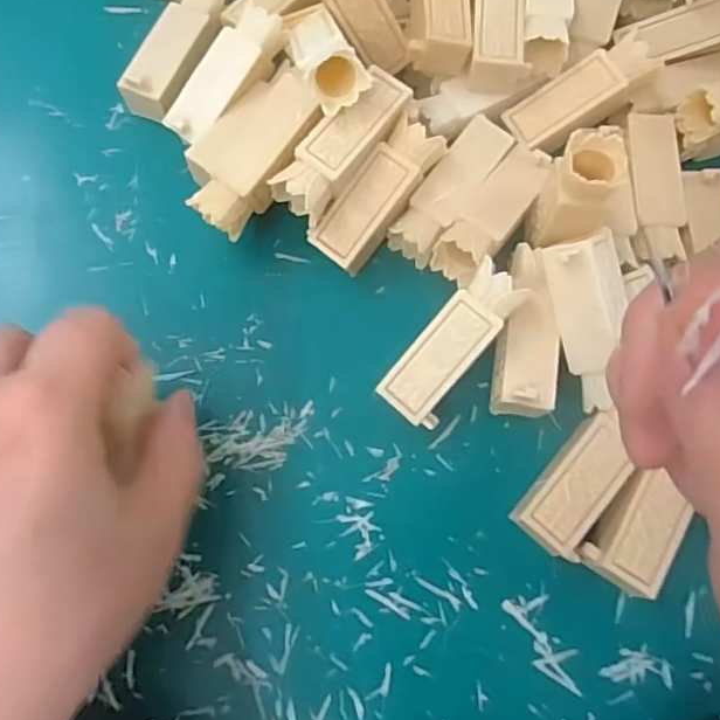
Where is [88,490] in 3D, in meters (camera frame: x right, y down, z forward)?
(-0.067, 0.031, 0.170)

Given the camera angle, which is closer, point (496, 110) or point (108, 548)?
point (108, 548)

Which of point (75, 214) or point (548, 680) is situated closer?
point (548, 680)

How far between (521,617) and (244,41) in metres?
0.237

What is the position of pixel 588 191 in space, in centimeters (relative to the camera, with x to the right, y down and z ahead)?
(7.6, -5.7, 21.5)

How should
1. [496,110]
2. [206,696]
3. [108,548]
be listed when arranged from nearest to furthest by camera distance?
[108,548] < [206,696] < [496,110]

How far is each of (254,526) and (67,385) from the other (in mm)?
97

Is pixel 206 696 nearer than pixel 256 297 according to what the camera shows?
Yes

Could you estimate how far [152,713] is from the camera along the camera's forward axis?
0.227 meters

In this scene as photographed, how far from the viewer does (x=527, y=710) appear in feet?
0.754

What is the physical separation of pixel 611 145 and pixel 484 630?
0.556 feet

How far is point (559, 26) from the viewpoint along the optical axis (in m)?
0.248

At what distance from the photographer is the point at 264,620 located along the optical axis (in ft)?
0.769

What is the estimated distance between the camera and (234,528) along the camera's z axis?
242mm

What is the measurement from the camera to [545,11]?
9.82 inches

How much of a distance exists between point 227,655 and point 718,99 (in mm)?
267

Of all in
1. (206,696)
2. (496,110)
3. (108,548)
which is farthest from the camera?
(496,110)

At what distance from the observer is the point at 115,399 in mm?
214

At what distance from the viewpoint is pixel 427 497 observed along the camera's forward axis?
245 mm

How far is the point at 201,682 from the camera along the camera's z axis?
23.0 centimetres

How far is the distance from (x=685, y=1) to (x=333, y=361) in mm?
208

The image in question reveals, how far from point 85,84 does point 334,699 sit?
26.5 cm

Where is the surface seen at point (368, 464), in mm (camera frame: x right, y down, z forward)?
(3, 36, 247)
